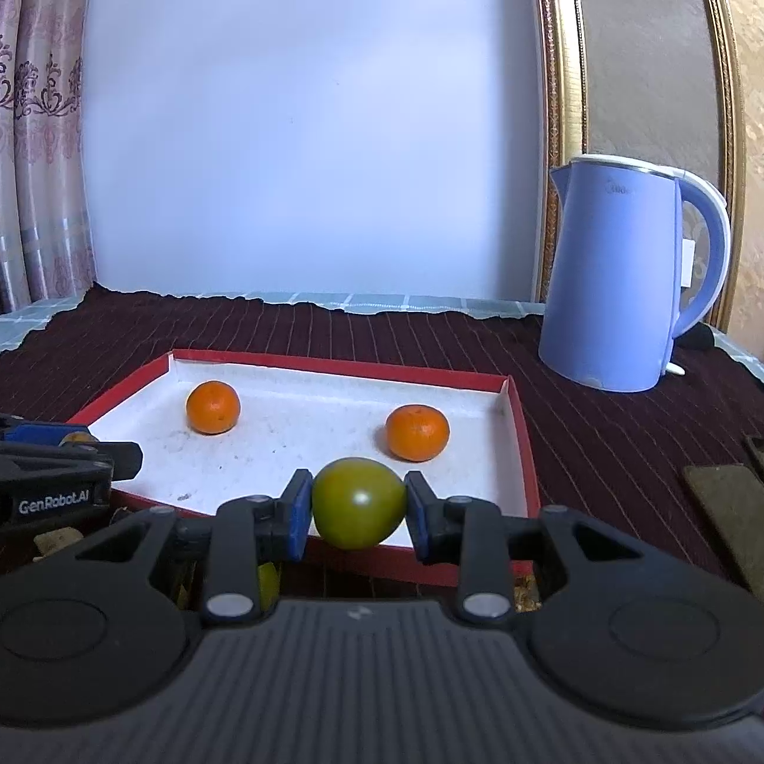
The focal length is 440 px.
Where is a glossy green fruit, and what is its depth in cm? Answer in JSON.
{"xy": [357, 494], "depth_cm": 12.6}
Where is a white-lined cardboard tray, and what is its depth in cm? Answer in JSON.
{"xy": [308, 412], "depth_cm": 36.3}
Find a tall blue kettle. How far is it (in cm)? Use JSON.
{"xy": [612, 322], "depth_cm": 37.9}
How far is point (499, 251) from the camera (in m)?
0.836
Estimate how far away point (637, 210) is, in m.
0.334
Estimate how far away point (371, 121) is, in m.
0.793
